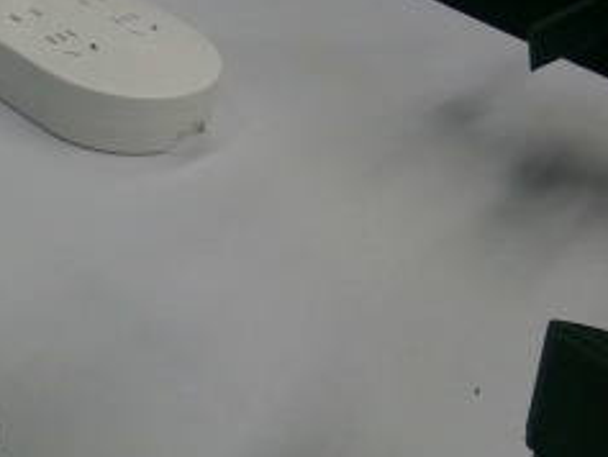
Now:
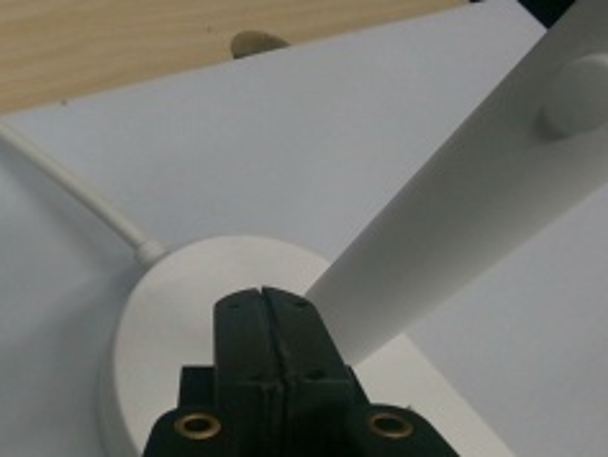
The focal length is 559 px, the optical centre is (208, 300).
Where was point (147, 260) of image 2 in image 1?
out of view
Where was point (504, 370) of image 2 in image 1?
[210, 40]
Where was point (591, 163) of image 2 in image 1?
out of view
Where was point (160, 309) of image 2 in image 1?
out of view
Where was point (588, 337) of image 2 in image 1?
[283, 34]
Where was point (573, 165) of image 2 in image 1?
out of view
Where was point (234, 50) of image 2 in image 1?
out of view
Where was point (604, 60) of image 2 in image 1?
out of view
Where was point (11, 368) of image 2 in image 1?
out of view
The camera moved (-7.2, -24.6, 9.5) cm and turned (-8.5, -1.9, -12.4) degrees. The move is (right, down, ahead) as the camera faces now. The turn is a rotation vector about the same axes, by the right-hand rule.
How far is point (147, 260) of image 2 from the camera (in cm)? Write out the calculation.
In image 1: out of view, so can't triangulate
Depth by eye ≈ 18.7 cm
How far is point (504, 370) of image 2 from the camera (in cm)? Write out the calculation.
In image 1: (210, 40)
Lens distortion: small
Without the rotation = (210, 40) rotated by (8.5, 1.9, 12.4) degrees = (300, -60)
Parallax in y = -60 − 370 = -430 px
Pixels from centre = -60 − 300 = -360 px
Depth = (focal length × move down − pixels from centre × move ahead) / parallax = (559 × (-24.6) − (-360) × 9.5) / (-430) = (-13751.4 − (-3420)) / (-430) = -10331.4 / (-430) = 24.0 cm
